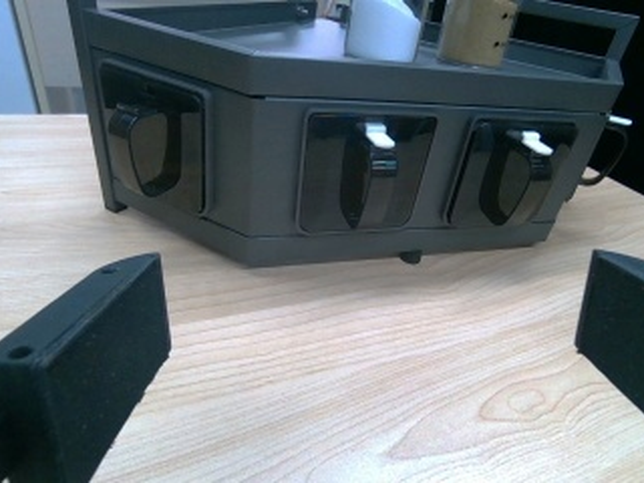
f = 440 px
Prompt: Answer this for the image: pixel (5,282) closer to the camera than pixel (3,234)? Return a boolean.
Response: true

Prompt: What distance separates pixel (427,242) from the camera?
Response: 315 mm

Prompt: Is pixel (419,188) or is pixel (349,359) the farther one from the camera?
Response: pixel (419,188)

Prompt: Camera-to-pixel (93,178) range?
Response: 363 mm

